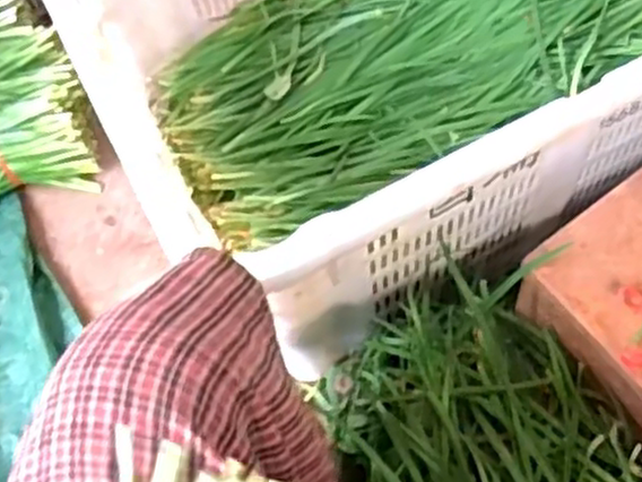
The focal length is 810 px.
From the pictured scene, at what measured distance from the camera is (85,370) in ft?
1.313

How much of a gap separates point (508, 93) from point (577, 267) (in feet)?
0.976

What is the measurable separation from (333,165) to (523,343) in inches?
9.87

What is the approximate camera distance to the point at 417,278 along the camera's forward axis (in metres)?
0.753

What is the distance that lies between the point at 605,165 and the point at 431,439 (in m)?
0.314

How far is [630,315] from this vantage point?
0.601 meters

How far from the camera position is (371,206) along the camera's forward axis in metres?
0.596

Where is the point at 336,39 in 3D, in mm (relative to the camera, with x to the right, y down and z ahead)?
(18, -224, 889)

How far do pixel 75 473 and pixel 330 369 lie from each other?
1.509 feet

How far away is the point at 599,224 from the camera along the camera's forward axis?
641 millimetres

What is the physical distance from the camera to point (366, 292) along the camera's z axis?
2.366 ft

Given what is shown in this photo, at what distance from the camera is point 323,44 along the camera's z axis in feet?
2.910

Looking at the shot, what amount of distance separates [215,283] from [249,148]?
0.365 metres

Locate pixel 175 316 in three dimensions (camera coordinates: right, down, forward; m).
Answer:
(-0.072, 0.037, 0.427)

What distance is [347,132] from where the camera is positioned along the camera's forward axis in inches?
32.76

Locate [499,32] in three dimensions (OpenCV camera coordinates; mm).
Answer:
(200, -233, 879)

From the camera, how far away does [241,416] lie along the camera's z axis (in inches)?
16.24

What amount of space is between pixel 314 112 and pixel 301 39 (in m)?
0.105
